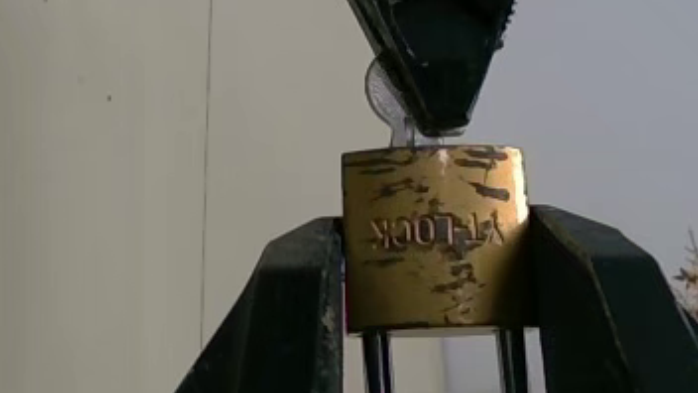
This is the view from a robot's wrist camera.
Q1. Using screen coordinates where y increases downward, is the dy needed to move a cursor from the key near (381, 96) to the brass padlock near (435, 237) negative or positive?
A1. positive

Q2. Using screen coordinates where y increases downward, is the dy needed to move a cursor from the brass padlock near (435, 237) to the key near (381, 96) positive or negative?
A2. negative

